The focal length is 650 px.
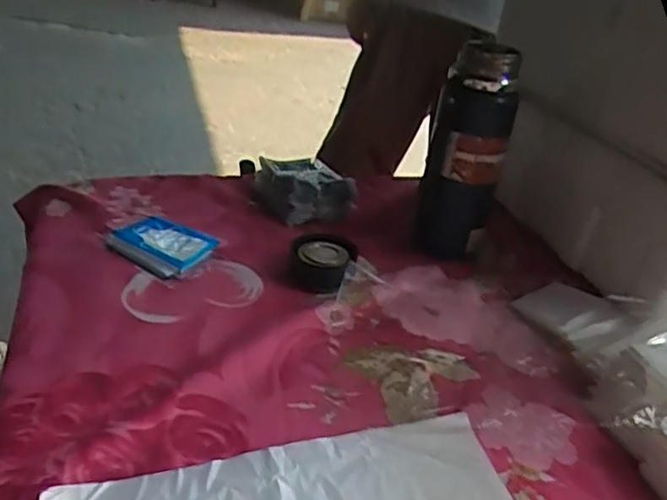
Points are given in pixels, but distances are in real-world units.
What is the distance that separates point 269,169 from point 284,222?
0.074 m

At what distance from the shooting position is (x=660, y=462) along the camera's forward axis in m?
0.471

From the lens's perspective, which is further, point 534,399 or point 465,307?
point 465,307

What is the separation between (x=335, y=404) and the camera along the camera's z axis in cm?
50.2

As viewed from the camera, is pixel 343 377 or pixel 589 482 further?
pixel 343 377

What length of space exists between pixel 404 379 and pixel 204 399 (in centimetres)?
16.4

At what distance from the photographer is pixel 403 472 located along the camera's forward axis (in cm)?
45.0

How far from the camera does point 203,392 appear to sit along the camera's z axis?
0.490m

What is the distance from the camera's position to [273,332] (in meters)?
0.553

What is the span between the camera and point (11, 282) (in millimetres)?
1357

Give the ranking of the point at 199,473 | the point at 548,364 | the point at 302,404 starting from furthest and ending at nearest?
the point at 548,364 > the point at 302,404 > the point at 199,473

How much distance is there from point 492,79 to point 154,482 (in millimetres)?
448

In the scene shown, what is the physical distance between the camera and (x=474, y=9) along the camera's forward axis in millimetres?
1056

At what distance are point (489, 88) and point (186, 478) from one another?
42.2 cm

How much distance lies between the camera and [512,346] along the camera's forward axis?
58.1cm

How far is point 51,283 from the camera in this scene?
0.586m

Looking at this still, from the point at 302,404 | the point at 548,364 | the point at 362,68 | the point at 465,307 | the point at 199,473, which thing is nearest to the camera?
the point at 199,473

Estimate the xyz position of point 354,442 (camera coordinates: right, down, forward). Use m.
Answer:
(0.015, 0.139, 0.467)

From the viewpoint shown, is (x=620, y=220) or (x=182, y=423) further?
(x=620, y=220)

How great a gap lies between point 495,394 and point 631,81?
30.7 cm

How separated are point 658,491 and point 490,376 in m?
0.146

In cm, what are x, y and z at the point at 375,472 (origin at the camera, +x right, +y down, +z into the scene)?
(2.9, 15.4, 44.7)

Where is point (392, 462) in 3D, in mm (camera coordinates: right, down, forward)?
(41, 150, 456)
